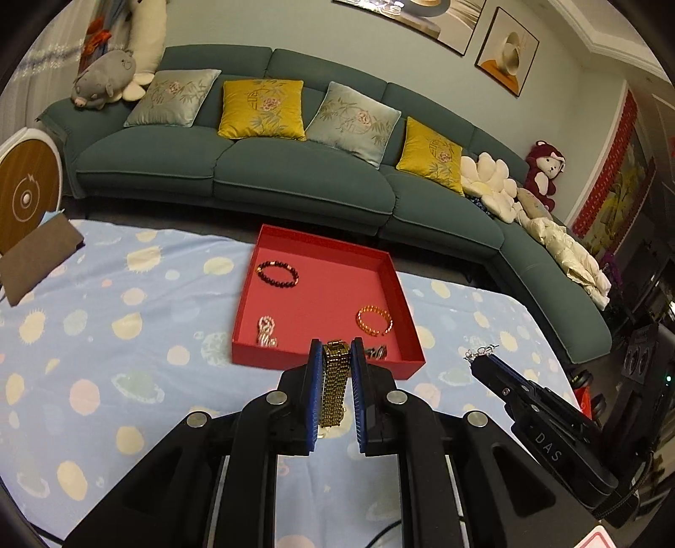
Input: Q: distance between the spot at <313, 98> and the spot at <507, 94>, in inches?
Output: Around 59.5 in
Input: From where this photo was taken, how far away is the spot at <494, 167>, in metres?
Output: Around 1.405 m
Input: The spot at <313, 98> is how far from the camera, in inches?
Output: Around 45.5 in
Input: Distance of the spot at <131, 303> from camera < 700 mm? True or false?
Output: True
